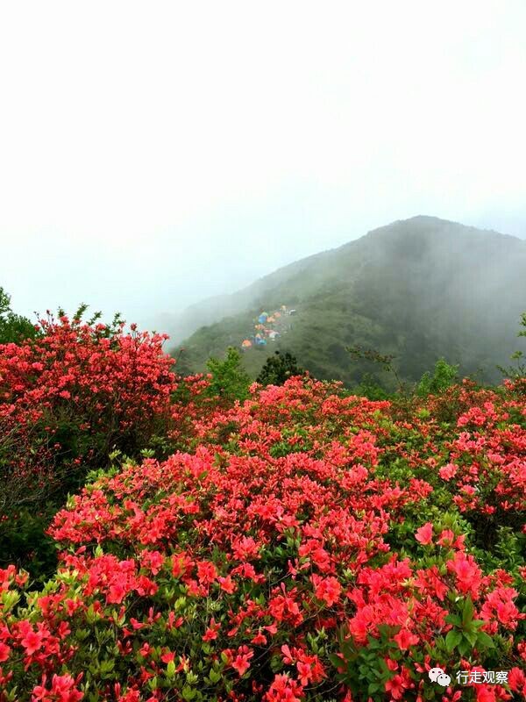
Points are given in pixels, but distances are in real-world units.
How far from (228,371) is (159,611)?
17021mm

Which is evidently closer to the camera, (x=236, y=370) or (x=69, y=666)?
(x=69, y=666)

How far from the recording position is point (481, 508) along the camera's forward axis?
408cm

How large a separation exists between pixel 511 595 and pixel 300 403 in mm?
5284

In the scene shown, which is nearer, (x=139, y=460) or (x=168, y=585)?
(x=168, y=585)

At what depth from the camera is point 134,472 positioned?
4648 millimetres

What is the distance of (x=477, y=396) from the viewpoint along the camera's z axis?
806cm

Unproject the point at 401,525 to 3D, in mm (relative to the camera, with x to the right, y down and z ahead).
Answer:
(1254, 1581, 3676)

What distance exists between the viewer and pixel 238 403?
859 cm

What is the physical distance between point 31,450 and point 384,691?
5035mm

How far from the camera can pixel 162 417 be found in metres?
7.87

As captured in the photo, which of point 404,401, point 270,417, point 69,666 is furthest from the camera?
point 404,401

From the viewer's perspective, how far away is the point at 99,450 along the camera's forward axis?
21.5 feet

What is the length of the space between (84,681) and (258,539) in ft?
5.01

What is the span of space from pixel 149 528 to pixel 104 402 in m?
4.29

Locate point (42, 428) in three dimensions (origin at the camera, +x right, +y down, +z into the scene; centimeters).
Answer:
(-329, 116, 604)

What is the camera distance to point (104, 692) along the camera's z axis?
2.20 metres

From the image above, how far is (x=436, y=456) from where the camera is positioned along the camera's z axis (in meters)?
5.18

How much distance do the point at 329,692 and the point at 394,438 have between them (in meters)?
4.01

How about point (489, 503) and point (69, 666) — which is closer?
point (69, 666)

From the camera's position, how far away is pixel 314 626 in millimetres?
2732

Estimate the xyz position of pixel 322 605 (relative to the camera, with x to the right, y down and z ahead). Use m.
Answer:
(0.39, 1.67, 2.67)

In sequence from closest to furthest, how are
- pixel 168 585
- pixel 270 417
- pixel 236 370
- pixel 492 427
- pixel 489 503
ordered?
pixel 168 585 → pixel 489 503 → pixel 492 427 → pixel 270 417 → pixel 236 370
